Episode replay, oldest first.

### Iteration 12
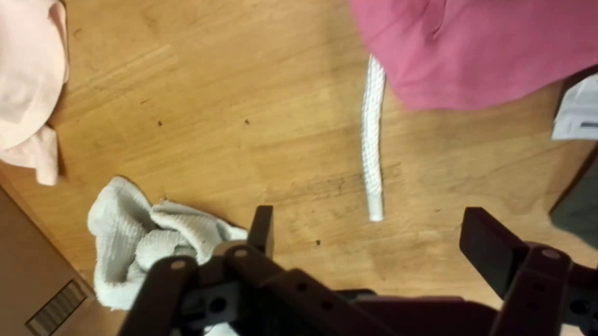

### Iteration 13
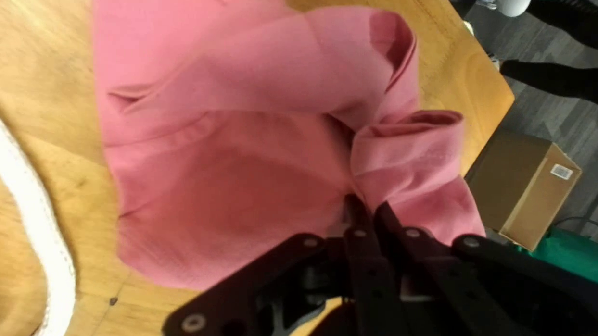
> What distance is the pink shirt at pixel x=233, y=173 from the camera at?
I'd estimate 18.9 cm.
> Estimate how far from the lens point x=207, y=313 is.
It's roughly 8.7 cm from the lens.
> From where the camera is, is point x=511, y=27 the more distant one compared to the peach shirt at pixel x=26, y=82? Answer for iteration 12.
No.
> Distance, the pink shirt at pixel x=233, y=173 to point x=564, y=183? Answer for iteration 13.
They're about 189.0 cm apart.
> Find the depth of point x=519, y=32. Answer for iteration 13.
Depth: 149.2 cm.
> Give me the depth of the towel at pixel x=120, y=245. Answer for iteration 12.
Approximately 36.8 cm.
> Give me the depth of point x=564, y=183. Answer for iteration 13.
160.5 cm or so.
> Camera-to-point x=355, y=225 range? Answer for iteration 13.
Depth: 13.5 cm.
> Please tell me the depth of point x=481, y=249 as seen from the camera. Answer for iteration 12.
Approximately 14.3 cm.
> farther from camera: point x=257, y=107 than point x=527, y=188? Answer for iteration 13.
No.
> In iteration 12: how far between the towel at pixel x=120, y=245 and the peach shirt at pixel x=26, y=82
My estimate is 18.0 cm.
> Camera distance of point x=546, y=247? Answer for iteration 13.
Close to 182.4 cm.
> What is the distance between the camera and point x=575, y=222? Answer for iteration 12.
The depth is 26.3 cm.
